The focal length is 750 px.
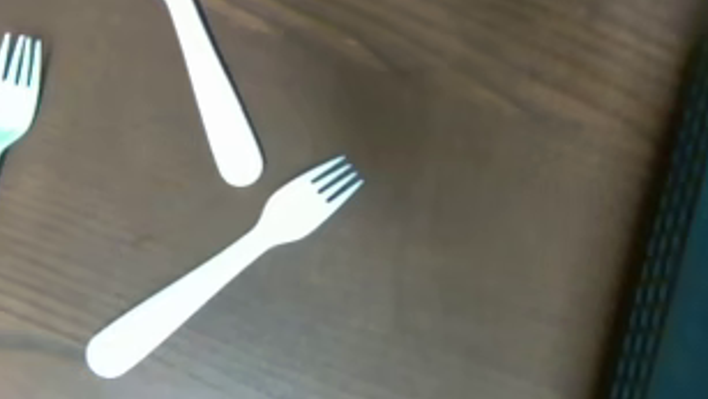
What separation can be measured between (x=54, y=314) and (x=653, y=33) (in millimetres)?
346

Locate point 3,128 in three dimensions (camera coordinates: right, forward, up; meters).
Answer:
(-0.174, 0.378, 0.035)

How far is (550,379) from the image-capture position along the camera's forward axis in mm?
376

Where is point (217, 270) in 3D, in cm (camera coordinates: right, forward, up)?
(-6.7, 37.4, -3.6)

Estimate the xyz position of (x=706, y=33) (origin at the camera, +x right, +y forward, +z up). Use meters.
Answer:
(0.194, 0.408, 0.091)

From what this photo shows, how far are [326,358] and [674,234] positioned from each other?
0.581 ft

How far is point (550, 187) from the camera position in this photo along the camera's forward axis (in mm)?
391

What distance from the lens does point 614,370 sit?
0.366 m

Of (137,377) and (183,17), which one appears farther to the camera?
(183,17)

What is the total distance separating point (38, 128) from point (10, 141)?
15 millimetres

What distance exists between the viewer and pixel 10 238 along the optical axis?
37.3 centimetres

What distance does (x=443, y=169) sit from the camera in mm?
390

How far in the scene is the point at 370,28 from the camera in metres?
0.400

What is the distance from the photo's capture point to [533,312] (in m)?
0.381

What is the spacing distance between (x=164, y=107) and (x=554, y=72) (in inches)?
8.08

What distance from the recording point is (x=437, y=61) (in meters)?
0.399

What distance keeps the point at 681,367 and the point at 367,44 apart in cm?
23.5

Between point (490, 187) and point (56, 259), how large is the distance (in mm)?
221

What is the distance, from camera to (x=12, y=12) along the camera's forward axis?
391 millimetres
